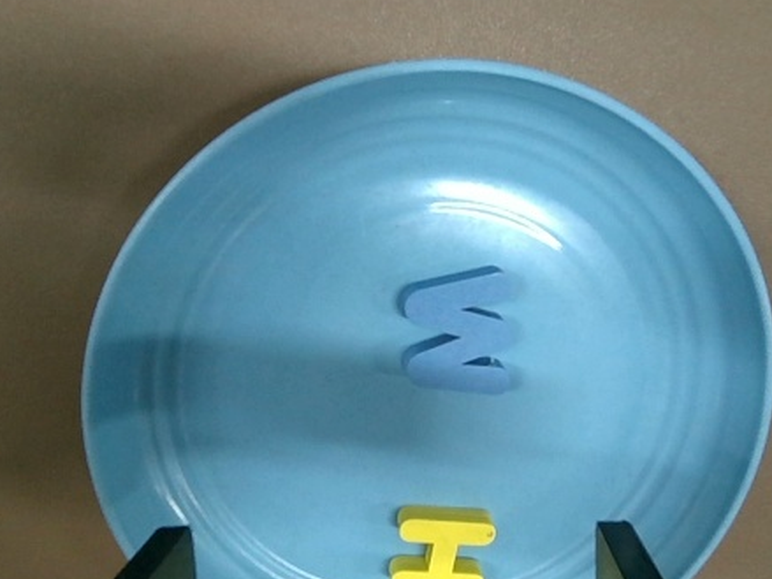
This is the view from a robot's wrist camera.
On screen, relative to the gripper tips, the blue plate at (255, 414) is higher.
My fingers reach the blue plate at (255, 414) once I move 4.5 centimeters left, 1.6 centimeters up and 4.4 centimeters forward.
